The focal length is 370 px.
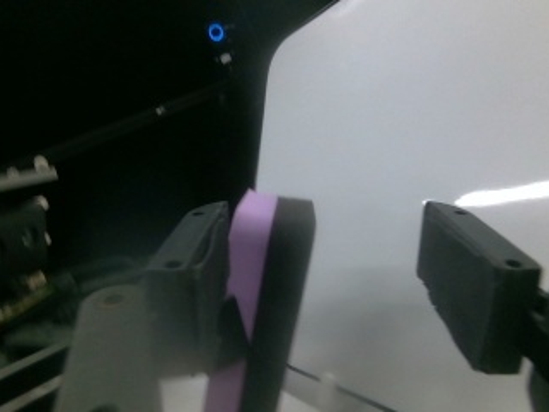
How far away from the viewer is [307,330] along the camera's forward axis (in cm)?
26.6

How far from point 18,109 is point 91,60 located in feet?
0.54

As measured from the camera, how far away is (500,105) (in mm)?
180

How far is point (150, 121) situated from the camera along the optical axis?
0.82 metres

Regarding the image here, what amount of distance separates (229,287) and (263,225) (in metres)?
0.03

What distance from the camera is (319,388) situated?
241 mm

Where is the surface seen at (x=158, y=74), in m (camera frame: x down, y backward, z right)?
(-0.284, -0.816, -0.249)

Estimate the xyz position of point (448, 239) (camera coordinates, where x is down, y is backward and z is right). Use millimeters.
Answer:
(8, -86, 41)

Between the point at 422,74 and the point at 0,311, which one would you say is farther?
the point at 422,74

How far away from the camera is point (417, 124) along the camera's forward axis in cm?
22.0

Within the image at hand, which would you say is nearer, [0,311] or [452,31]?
[0,311]

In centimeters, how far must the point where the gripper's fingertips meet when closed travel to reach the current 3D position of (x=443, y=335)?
11.6

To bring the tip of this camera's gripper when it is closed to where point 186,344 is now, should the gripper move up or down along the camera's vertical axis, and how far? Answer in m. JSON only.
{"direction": "down", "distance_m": 0.021}

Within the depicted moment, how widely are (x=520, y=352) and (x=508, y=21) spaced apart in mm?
179

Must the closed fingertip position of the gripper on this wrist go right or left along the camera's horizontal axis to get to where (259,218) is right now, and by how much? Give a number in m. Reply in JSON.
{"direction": "left", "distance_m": 0.018}

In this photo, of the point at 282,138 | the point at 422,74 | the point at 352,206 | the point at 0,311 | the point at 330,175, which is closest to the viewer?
the point at 0,311

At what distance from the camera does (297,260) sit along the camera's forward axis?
0.12 meters

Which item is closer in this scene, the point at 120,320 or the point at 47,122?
the point at 120,320

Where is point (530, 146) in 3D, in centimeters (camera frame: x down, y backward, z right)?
(-2.7, -16.5, 11.8)

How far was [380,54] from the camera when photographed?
0.26 meters

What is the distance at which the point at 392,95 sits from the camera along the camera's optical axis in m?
0.24

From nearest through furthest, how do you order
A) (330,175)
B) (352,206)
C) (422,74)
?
(422,74), (352,206), (330,175)

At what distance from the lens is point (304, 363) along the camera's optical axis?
263 mm

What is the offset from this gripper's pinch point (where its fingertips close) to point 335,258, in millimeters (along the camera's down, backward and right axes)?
(30, -146, 29)

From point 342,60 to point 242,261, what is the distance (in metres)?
0.22

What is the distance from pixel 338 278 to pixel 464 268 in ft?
0.57

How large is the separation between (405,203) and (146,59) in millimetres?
746
